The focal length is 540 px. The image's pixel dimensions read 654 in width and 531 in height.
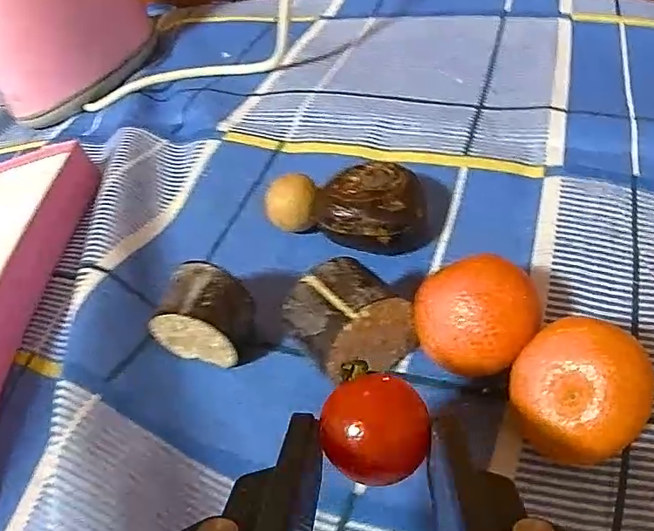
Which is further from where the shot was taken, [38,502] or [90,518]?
[38,502]

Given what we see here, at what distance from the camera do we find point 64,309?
232 millimetres

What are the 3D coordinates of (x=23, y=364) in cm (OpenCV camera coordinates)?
(-14.0, 4.3, 21.5)

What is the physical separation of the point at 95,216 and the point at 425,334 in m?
0.172

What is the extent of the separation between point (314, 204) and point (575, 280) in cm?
10.6

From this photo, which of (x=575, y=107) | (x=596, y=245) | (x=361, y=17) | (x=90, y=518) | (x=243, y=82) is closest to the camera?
(x=90, y=518)

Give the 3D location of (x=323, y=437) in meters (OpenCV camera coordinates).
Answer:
(-0.001, 0.038, 0.116)

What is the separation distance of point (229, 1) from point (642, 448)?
0.487 meters

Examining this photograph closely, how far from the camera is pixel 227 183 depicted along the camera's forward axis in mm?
262

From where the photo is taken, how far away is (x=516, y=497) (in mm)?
83

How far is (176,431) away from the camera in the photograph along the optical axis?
0.174m

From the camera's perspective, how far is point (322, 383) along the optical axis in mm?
180

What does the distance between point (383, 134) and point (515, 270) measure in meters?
0.133

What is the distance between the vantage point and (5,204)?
31.3cm

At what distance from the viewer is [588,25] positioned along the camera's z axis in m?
0.289

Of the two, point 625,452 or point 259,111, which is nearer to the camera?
point 625,452

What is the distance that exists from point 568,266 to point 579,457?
83mm

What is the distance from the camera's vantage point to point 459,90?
27.5 centimetres

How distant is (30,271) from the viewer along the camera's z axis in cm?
23.3

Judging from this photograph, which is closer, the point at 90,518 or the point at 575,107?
the point at 90,518

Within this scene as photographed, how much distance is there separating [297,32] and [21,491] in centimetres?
33.6

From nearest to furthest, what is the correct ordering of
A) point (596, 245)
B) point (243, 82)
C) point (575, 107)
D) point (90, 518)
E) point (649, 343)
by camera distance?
point (90, 518)
point (649, 343)
point (596, 245)
point (575, 107)
point (243, 82)

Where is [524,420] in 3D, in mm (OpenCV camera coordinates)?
(53, 42, 135)
